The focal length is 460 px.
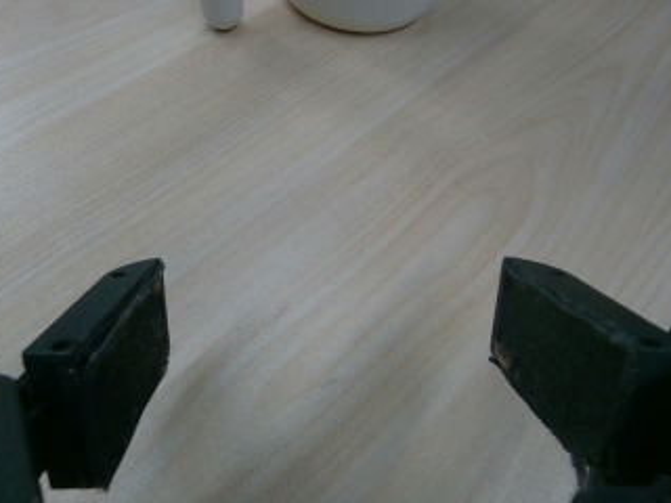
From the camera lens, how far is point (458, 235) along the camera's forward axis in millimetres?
149

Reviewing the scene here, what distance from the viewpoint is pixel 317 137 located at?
0.164 m

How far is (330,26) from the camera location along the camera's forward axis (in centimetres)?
19.5

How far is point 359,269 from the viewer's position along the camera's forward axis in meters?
0.138

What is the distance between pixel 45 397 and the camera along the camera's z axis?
0.194 feet

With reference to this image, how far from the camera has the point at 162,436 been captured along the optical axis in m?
0.106

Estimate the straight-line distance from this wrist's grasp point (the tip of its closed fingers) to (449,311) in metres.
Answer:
0.040

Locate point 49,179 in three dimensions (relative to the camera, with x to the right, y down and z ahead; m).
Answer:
(-0.094, -0.024, 0.141)

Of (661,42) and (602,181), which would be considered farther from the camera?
(661,42)

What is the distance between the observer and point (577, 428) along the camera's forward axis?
0.249 feet

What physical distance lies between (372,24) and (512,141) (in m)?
0.076

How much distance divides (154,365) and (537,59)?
0.199 metres

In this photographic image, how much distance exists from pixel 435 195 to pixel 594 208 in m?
0.055

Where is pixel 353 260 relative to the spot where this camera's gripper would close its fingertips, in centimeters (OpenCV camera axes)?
(0.6, -0.5, 2.5)

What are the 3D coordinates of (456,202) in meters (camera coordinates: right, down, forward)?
(0.040, -0.016, 0.156)

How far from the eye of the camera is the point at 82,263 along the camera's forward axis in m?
0.127

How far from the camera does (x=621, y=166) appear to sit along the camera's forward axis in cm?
17.4

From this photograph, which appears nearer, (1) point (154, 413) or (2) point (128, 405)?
(2) point (128, 405)

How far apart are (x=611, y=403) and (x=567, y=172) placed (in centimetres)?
11.9

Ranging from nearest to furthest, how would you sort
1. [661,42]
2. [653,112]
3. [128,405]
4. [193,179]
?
[128,405], [193,179], [653,112], [661,42]

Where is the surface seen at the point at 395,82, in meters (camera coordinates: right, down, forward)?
(0.023, -0.068, 0.185)

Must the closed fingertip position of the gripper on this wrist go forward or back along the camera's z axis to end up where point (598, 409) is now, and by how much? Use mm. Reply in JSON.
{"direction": "back", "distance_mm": 42}

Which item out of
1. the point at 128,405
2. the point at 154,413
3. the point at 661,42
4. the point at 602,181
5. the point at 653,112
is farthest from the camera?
the point at 661,42

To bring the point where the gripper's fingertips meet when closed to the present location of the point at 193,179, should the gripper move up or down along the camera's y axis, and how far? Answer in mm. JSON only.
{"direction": "up", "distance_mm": 32}

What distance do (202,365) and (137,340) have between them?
0.043m

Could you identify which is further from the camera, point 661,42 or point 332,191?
point 661,42

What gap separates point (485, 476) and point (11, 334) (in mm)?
126
